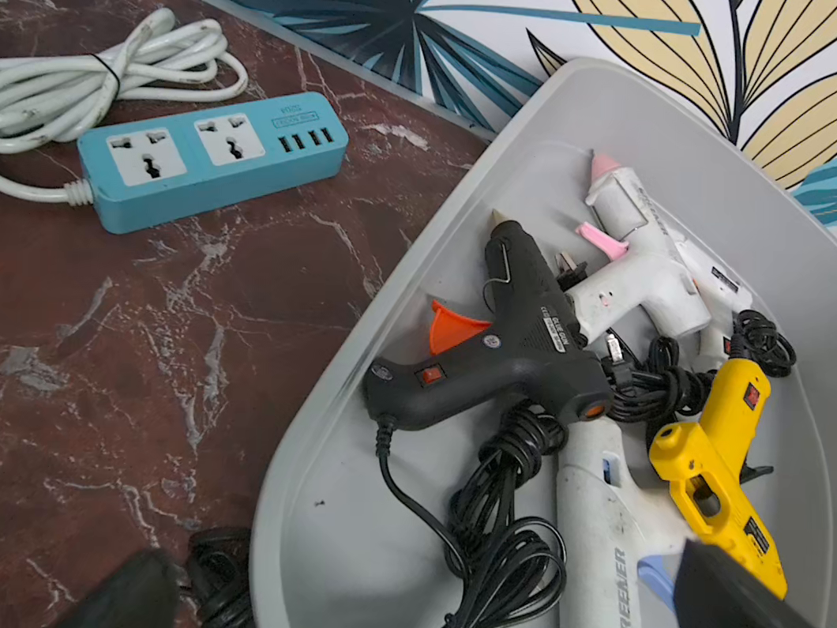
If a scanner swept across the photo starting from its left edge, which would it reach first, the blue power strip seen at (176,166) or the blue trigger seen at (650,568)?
The blue power strip
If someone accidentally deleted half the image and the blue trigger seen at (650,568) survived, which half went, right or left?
Left
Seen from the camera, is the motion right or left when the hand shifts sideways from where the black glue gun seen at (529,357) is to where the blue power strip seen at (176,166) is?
Left
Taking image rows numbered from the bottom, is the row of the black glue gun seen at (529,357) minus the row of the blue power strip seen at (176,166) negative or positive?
Negative
